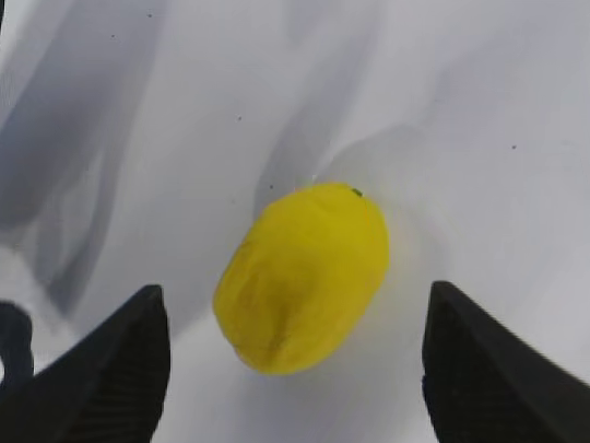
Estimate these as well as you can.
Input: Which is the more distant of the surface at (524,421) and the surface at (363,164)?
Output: The surface at (363,164)
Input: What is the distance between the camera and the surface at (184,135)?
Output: 23 cm
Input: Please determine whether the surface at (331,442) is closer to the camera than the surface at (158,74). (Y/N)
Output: Y
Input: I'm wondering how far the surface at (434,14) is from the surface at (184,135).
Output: 11 cm
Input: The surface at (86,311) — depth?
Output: 25 cm
